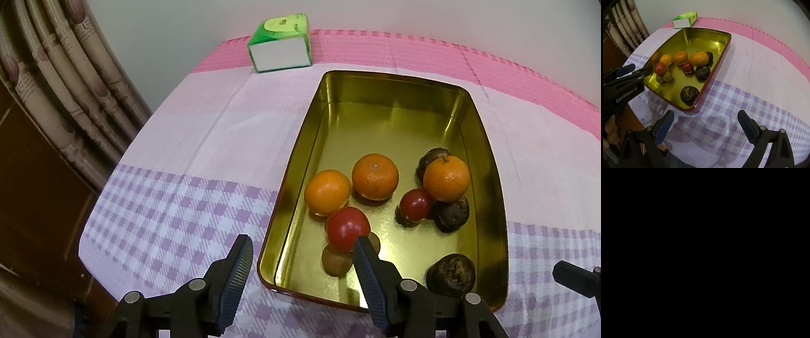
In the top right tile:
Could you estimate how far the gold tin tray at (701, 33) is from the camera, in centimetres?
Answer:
Roughly 24.5 cm from the viewpoint.
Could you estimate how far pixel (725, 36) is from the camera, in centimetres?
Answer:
Roughly 21.6 cm from the viewpoint.
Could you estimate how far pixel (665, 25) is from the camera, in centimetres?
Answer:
Roughly 41.0 cm from the viewpoint.
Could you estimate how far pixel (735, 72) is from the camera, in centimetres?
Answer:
Roughly 19.7 cm from the viewpoint.
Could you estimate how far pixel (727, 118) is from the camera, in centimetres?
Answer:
Roughly 14.9 cm from the viewpoint.
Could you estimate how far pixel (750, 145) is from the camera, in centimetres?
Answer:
Roughly 11.6 cm from the viewpoint.
